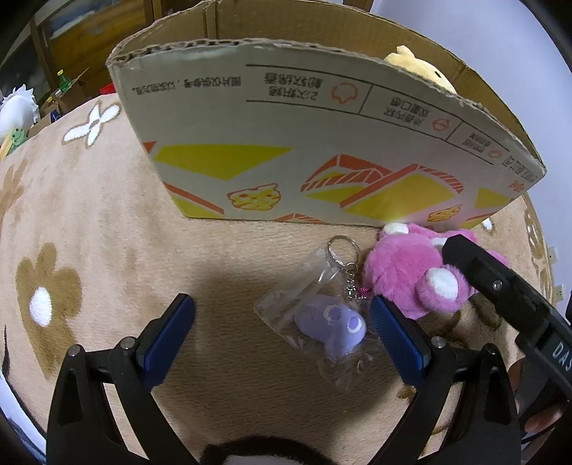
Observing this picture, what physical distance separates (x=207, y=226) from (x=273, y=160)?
0.232 feet

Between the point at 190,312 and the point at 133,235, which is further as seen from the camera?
the point at 133,235

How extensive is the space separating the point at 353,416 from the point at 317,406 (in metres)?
0.027

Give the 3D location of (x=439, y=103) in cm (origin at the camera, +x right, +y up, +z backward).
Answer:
(5.1, 4.2, -4.9)

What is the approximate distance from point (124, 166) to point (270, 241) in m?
0.141

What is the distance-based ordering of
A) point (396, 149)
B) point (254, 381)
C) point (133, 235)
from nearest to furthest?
point (396, 149), point (254, 381), point (133, 235)

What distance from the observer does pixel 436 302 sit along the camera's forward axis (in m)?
0.078

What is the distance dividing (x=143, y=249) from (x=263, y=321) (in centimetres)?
8.9

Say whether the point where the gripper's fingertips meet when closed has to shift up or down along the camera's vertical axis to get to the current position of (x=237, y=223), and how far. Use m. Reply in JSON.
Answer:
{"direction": "up", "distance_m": 0.041}

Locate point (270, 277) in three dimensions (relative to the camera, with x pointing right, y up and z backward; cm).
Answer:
(-0.7, -2.6, -12.7)

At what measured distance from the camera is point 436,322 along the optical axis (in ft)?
0.408

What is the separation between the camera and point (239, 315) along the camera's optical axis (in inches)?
4.59

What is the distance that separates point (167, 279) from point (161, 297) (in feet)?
0.039

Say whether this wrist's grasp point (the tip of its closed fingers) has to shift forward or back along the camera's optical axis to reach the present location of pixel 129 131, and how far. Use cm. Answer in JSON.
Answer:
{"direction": "forward", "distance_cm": 3.1}

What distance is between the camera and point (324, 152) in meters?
0.080

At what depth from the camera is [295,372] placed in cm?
10.7

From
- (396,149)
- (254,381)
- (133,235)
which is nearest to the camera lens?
(396,149)

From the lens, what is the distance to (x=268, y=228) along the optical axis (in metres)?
0.139

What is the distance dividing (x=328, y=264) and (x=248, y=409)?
3.98 inches

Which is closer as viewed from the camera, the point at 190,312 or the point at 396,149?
the point at 396,149

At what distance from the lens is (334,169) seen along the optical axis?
0.089m

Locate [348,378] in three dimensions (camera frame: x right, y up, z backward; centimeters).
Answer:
(3.9, -8.7, -10.8)

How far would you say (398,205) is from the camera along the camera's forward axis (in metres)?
0.116

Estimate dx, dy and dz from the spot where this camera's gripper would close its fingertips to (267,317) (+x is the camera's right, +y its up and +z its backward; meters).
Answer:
(-0.009, -0.012, 0.013)

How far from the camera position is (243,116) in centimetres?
6.3

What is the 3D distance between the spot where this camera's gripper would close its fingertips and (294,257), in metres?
0.022
